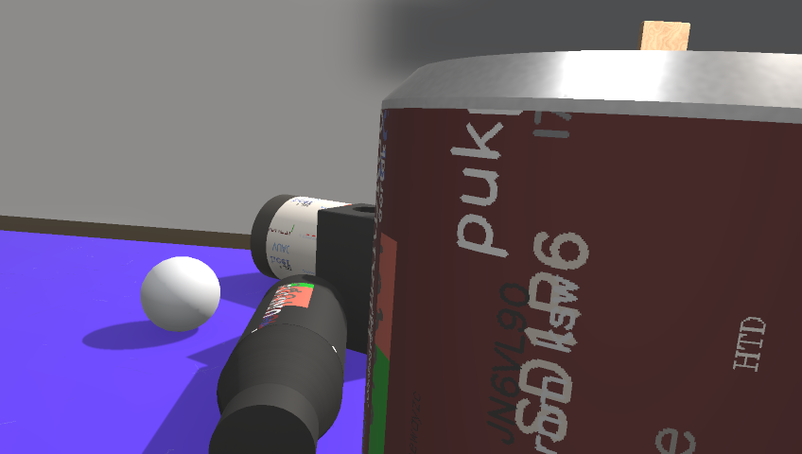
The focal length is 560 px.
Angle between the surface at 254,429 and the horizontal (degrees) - 90 deg
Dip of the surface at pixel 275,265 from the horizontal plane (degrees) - 65 deg
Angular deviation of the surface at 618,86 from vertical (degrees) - 45 deg
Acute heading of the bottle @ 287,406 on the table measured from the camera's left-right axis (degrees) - 86 deg
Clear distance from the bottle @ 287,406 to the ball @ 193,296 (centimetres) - 3.8 cm
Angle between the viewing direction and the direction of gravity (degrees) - 80 deg
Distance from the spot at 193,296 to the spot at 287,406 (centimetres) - 14.5 cm
